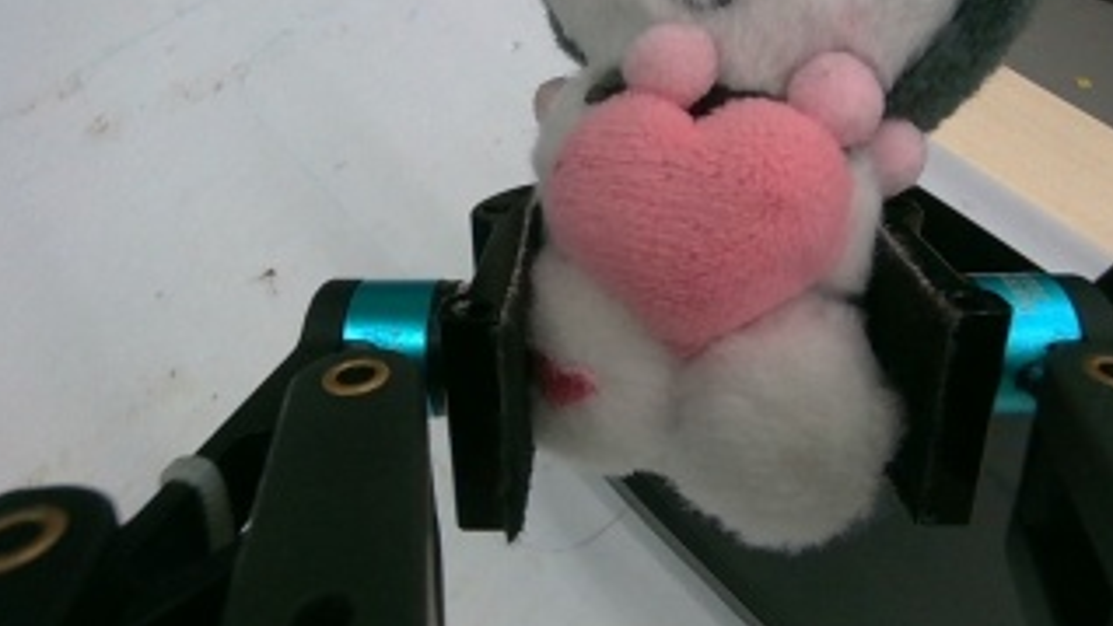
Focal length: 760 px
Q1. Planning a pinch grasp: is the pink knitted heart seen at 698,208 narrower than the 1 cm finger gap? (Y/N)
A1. N

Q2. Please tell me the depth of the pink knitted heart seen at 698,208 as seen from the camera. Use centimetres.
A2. 7.3

